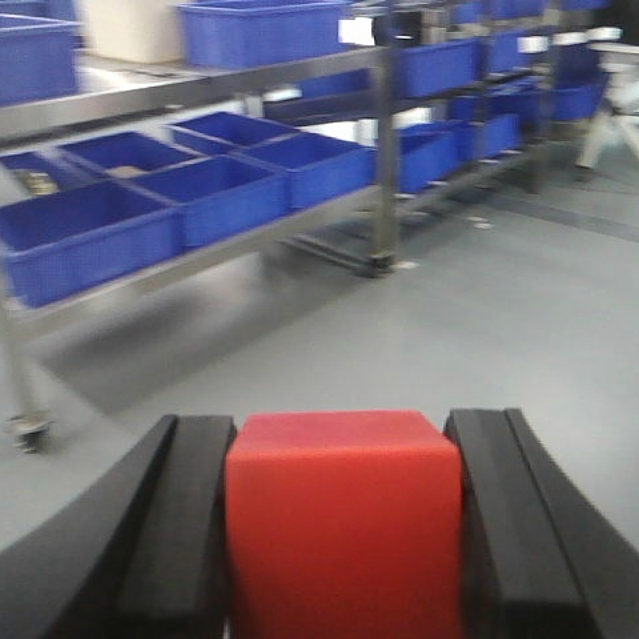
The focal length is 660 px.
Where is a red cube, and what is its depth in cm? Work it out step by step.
Pixel: (344, 499)
Edges: (227, 526), (460, 524)
Apparent size = sqrt((460 - 227)**2 + (526 - 524)**2) = 233 px
True size ~ 3.3 cm
Distance from the camera = focal length * true size / apparent size = 660 * 3.3 / 233 = 9.3 cm
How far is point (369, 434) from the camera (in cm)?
9.7
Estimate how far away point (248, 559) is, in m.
0.091
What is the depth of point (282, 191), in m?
2.134
